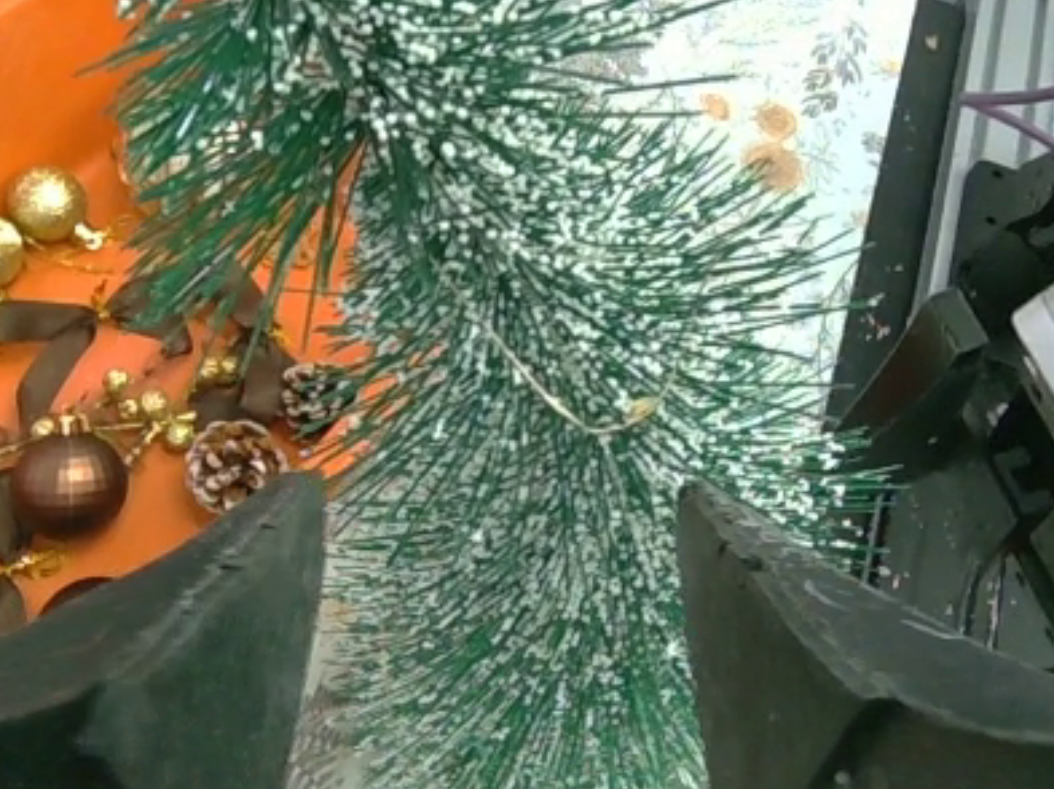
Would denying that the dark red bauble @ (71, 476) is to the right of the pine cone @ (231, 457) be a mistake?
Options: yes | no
no

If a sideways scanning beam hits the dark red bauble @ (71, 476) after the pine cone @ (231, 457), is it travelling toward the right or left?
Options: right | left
left

